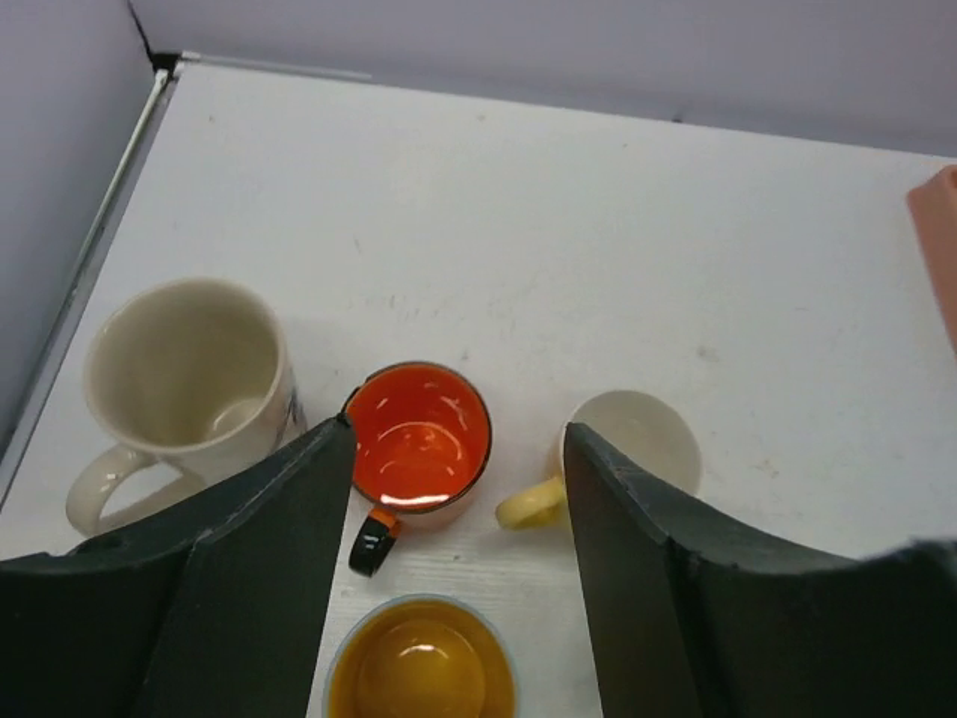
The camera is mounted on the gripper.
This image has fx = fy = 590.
Operator: By how much should the gripper move forward to bring its tips level with the handle at 374,542?
Robot: 0.042 metres
Operator: Distance of the cream mug at 636,422 from the gripper fingertips?
Robot: 0.222 metres
Operator: Could you tell me how far to the left or right the handle at 374,542 is from the fingers?
Robot: 0.049 metres to the left
